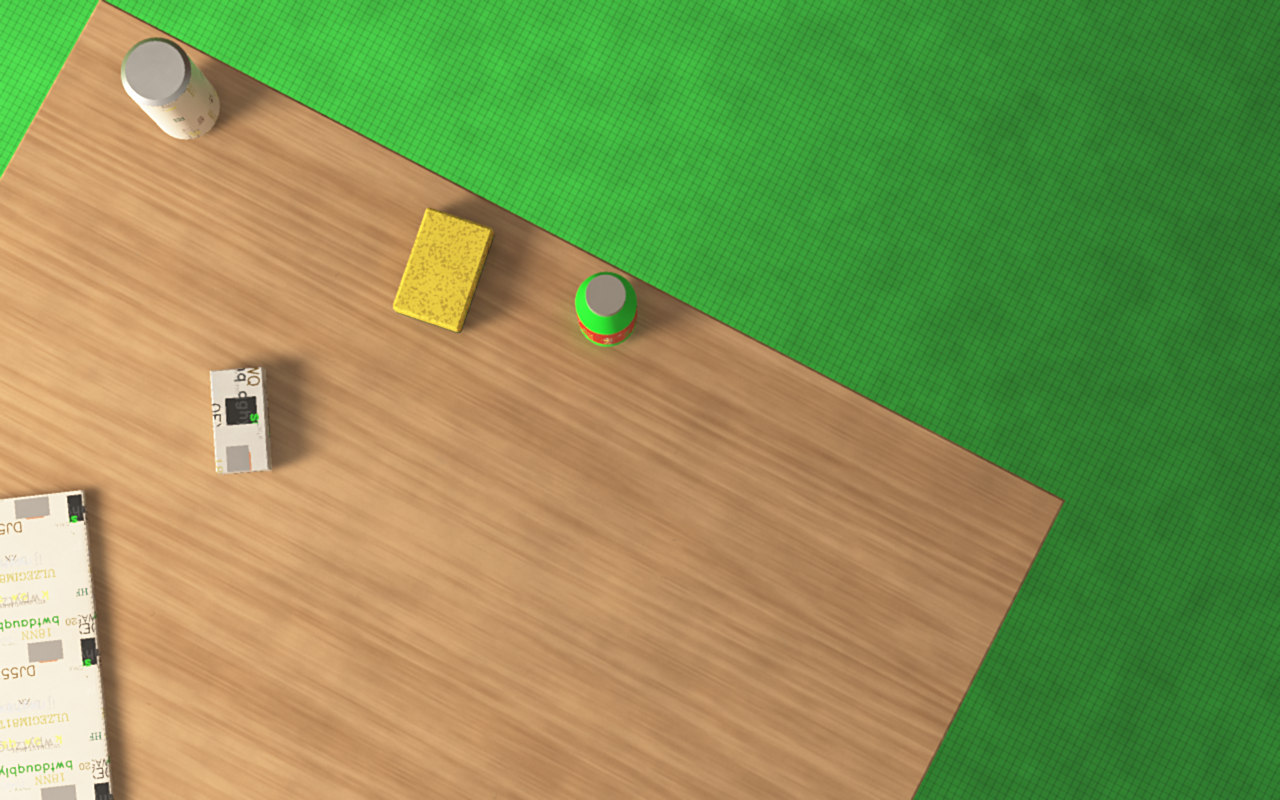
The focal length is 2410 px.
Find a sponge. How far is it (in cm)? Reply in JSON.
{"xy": [443, 270], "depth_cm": 190.7}
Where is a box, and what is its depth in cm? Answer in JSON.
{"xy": [241, 420], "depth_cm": 190.0}
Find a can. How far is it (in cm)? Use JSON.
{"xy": [170, 88], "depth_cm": 180.9}
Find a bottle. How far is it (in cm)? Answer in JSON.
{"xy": [606, 308], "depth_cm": 179.1}
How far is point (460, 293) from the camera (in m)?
1.905
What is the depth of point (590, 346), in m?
1.926
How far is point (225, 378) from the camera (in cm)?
190.3
